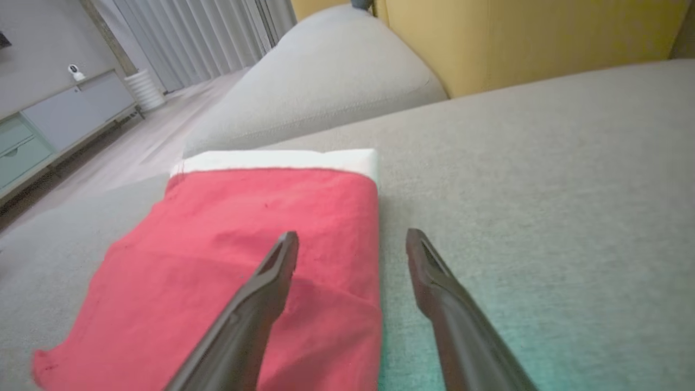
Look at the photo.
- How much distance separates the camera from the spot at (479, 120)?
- approx. 9.2 in
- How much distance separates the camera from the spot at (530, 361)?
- approx. 3.8 in
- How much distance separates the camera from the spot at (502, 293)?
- approx. 4.6 in
